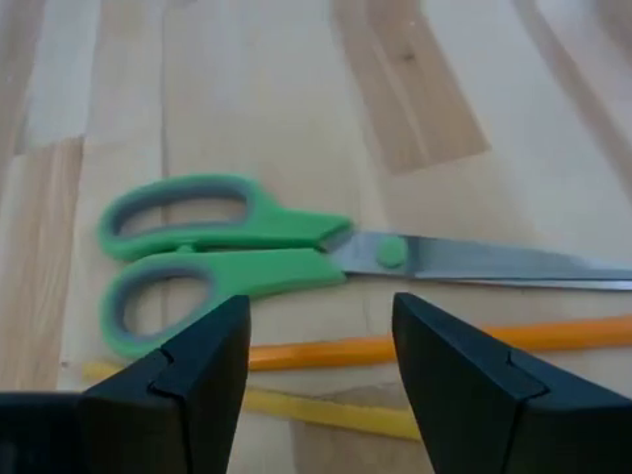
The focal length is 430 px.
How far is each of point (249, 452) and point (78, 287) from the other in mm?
99

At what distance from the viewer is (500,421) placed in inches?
2.51

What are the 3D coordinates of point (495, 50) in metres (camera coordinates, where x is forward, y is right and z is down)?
(0.189, 0.077, -0.080)

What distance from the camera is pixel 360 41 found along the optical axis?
207mm

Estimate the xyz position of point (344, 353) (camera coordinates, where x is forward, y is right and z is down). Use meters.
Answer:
(0.138, 0.009, 0.038)

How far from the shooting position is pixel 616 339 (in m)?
0.128

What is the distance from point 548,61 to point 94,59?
9.30 inches

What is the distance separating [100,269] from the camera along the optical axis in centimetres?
17.3

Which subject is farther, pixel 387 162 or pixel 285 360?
pixel 387 162

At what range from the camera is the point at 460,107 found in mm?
178

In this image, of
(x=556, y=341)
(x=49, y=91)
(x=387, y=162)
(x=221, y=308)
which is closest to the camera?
(x=221, y=308)

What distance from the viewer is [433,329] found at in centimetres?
8.4

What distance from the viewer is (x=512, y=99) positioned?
175 millimetres

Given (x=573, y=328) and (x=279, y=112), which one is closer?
(x=573, y=328)

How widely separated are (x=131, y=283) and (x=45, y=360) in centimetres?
4.6

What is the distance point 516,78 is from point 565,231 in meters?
0.071

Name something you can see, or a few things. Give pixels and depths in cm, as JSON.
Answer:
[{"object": "green-handled scissors", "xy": [254, 250], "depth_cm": 16.1}]

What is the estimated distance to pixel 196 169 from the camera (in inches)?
7.42
